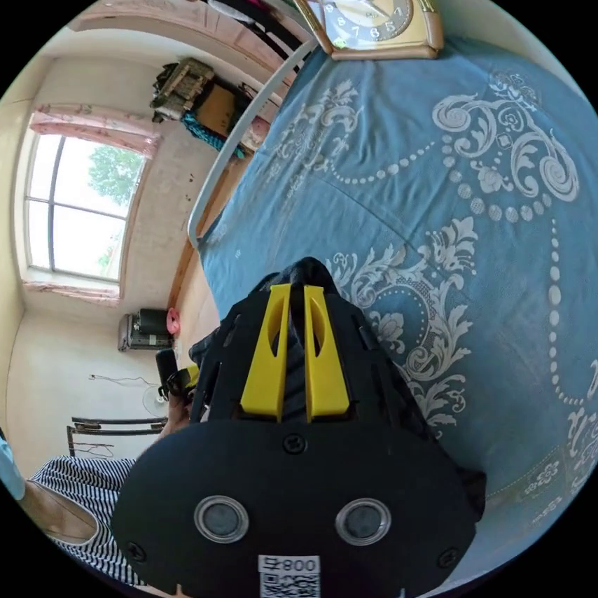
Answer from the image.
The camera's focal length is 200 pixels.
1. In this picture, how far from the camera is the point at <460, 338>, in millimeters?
195 millimeters
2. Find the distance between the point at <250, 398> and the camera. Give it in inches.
2.5 inches
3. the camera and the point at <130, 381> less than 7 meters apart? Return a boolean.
true
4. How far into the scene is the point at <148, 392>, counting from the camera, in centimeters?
290.0 centimeters
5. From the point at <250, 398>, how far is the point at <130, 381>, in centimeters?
458.0 centimeters
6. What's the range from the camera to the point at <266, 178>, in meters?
0.524 meters
